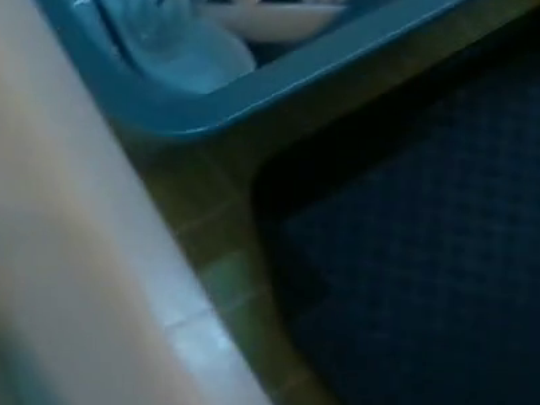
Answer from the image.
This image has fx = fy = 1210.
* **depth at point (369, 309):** 508mm
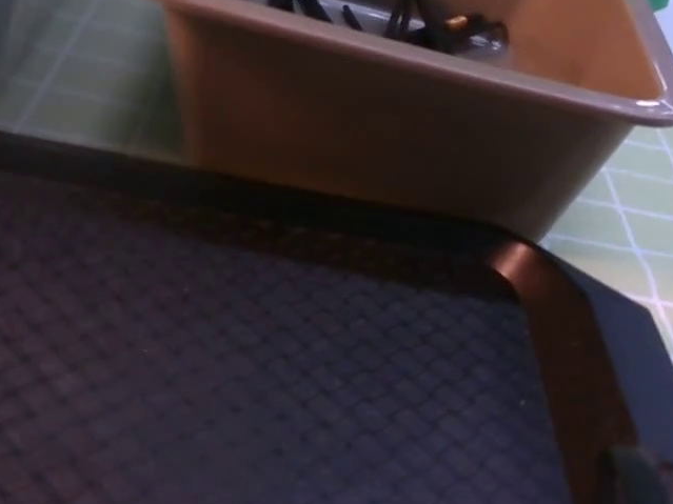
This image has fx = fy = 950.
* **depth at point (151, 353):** 327mm
